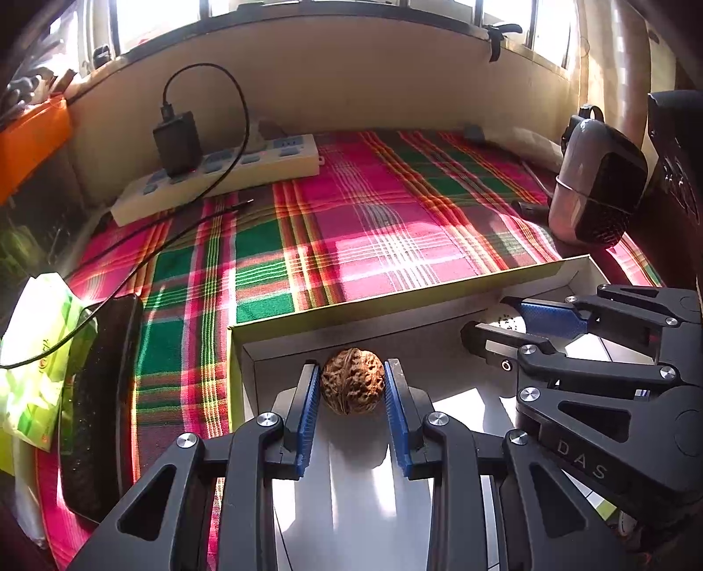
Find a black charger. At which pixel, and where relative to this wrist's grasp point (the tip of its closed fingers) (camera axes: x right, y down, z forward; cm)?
(176, 143), offset (-18.1, -19.6, 7.3)

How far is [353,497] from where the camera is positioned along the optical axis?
0.095 m

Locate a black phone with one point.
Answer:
(101, 395)

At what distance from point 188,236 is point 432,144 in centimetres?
33.8

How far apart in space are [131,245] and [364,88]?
36.6 centimetres

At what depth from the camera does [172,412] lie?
115mm

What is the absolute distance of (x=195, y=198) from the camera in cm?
23.5

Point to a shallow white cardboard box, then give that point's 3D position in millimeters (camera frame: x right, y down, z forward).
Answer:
(359, 505), at (3, 91, 93)

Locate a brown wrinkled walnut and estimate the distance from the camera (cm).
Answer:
[352, 381], 10.5 cm

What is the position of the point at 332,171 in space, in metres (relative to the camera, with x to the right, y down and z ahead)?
(-0.020, -0.135, 0.267)

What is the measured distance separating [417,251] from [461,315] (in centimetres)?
6.1

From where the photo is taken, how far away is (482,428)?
0.113 m

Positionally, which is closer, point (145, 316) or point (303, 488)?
point (303, 488)

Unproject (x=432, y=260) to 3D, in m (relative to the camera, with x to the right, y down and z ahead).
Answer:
(0.058, -0.027, 0.185)

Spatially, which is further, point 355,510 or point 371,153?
point 371,153

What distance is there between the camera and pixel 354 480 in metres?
0.101

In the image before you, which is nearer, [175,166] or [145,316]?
[145,316]

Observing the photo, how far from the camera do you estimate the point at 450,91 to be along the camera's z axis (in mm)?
326

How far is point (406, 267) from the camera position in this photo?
0.588 feet

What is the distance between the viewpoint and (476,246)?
0.644 ft

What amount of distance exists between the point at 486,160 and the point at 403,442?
0.389 m

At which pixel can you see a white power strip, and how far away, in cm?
[252, 173], 23.9 cm
